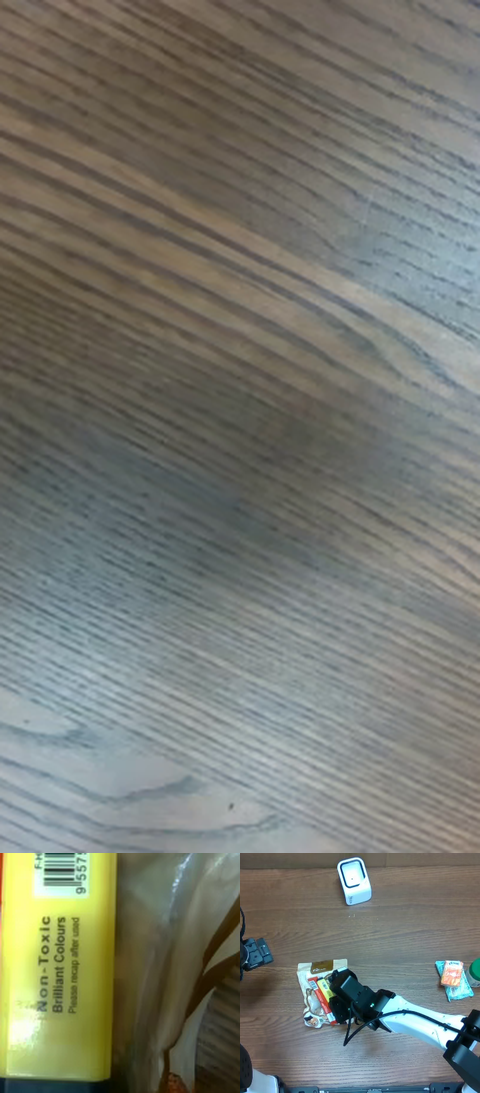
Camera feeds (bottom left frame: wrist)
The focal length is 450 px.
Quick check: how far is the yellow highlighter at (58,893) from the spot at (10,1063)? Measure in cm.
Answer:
I get 3.5 cm.
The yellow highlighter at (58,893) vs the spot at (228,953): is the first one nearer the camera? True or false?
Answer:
true
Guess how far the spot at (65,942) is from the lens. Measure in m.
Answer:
0.089 m from the camera.
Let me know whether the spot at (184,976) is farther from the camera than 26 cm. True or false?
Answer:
false
